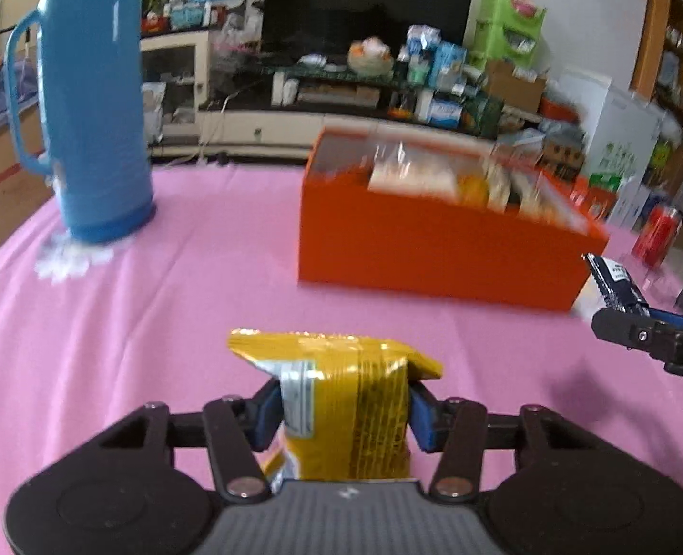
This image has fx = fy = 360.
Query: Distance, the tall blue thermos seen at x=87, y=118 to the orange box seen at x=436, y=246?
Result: About 36.0 cm.
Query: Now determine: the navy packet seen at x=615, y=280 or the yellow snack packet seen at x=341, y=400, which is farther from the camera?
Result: The navy packet.
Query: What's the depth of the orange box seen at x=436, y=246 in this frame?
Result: About 27.6 cm.
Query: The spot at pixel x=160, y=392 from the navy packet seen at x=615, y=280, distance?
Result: About 31.8 cm.
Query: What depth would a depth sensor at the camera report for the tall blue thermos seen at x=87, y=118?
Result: About 26.4 cm.
